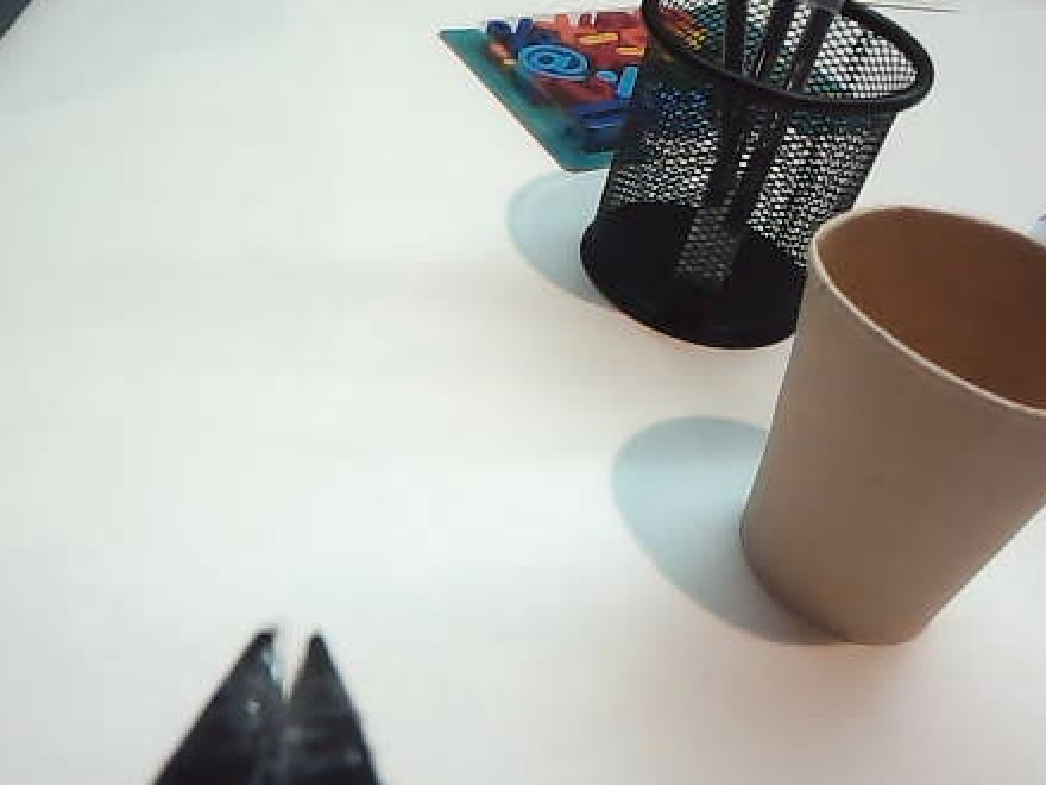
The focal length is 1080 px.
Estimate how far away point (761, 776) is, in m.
0.24
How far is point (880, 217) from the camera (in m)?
0.27
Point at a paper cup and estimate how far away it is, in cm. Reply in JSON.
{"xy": [928, 422], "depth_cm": 22.7}
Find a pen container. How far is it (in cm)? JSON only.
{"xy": [752, 160], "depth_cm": 32.6}
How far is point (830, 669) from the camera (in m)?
0.27
